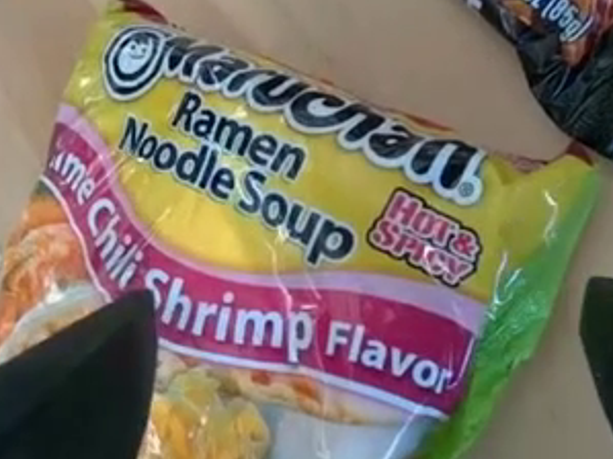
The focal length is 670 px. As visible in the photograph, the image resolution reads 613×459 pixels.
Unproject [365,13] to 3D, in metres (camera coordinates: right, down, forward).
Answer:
(0.015, -0.056, 0.171)

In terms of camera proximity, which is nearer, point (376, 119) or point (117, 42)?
point (376, 119)

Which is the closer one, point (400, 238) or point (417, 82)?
point (400, 238)

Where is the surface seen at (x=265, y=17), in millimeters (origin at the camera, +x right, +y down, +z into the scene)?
(-12, -61, 188)

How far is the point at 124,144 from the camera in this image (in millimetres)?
157

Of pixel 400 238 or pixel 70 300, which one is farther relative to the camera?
pixel 70 300

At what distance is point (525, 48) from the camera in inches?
5.20

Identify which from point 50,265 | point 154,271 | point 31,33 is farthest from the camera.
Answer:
point 31,33

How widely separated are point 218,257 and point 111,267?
31 mm

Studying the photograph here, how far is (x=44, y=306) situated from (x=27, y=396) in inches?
3.84

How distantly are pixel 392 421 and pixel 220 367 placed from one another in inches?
1.41

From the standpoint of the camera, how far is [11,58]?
25.0 cm

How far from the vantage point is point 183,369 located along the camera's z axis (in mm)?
136

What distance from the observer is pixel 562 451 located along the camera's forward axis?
0.129 meters

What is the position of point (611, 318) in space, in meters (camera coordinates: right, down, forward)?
(0.043, 0.012, 0.094)

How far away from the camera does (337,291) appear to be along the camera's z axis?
0.403 feet

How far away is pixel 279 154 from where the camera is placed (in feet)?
0.440

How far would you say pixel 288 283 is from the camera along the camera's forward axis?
12.7 centimetres

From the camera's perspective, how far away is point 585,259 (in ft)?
0.436

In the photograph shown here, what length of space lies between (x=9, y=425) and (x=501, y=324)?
0.087 m

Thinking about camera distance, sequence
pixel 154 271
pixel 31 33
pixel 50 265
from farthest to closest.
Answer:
pixel 31 33, pixel 50 265, pixel 154 271

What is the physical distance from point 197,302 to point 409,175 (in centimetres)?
5.0
